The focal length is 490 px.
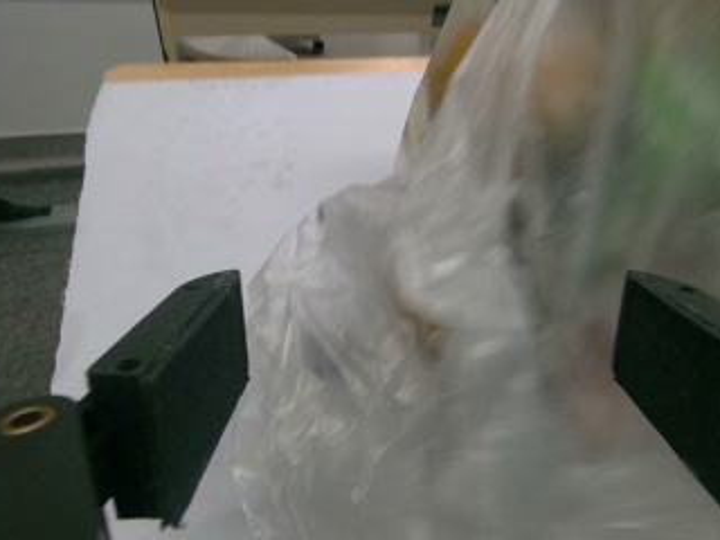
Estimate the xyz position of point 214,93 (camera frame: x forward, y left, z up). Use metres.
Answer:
(0.417, 0.123, 0.150)

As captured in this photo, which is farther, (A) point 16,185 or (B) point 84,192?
(A) point 16,185

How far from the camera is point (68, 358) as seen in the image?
212 mm

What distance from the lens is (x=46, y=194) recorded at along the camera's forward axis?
126.7 centimetres

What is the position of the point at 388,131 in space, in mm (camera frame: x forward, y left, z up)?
(393, -23, 112)

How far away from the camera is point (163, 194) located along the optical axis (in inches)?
12.05

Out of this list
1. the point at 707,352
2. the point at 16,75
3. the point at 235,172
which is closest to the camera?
the point at 707,352

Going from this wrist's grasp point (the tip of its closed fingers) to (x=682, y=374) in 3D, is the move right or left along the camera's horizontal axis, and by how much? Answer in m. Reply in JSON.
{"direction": "right", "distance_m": 0.040}

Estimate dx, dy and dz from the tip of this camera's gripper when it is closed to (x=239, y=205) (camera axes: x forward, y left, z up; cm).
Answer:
(19.1, 8.9, 4.6)

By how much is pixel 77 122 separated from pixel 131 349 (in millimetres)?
1526

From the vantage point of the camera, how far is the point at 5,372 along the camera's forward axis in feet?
2.933

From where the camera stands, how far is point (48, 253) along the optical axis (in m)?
1.118

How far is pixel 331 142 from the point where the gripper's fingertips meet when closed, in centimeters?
28.2

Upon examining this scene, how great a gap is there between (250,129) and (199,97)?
6.8 centimetres

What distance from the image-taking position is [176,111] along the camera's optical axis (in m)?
0.388

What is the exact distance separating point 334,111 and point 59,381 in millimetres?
294

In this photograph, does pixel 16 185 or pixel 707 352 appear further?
pixel 16 185

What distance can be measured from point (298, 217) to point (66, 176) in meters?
1.298

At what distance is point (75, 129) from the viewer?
1352 mm

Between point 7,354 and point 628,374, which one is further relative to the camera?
point 7,354

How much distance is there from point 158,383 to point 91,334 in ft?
0.601

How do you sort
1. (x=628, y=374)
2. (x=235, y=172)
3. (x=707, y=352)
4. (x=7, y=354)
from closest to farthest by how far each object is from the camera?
(x=707, y=352) < (x=628, y=374) < (x=235, y=172) < (x=7, y=354)

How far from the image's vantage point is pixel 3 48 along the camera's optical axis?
1173mm

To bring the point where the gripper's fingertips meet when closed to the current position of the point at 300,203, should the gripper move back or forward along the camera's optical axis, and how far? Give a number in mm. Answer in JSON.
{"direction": "forward", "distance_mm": 198}

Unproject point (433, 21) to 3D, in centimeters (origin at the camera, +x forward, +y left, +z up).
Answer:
(150.4, -22.9, 77.6)

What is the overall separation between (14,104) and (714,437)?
157.4 centimetres

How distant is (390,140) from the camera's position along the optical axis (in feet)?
1.256
